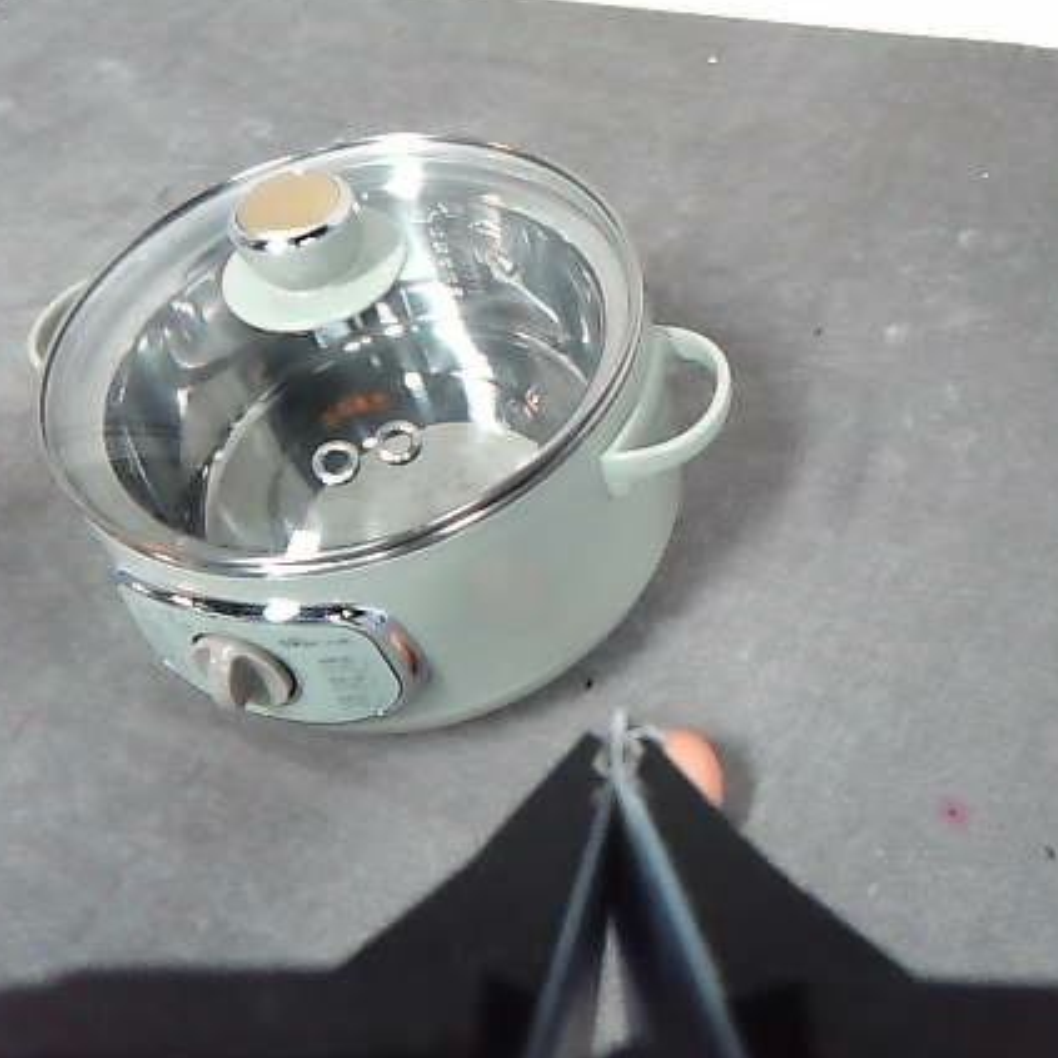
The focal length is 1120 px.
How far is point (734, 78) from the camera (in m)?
0.741
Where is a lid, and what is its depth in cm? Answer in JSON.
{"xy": [348, 346], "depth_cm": 51.8}
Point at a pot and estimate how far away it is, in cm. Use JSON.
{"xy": [411, 546], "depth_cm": 37.9}
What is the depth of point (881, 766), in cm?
45.0
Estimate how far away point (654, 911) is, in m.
0.098
